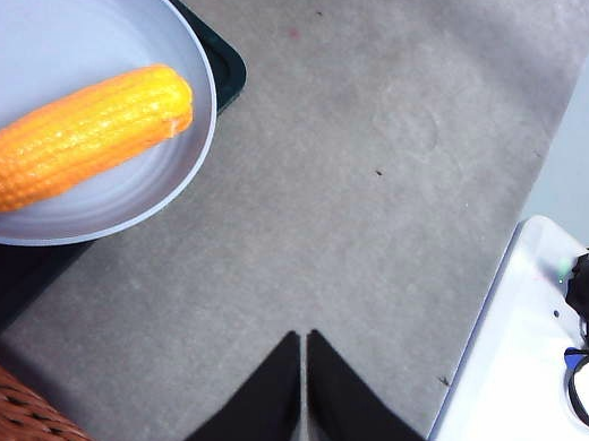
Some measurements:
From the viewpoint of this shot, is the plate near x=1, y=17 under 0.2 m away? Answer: no
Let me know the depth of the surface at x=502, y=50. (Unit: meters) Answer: 0.531 m, roughly.
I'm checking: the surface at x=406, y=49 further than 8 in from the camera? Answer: yes
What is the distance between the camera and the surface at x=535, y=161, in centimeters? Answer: I'd estimate 49.1 cm.
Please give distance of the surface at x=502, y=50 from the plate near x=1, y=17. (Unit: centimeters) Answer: Roughly 45.0 cm in a straight line.
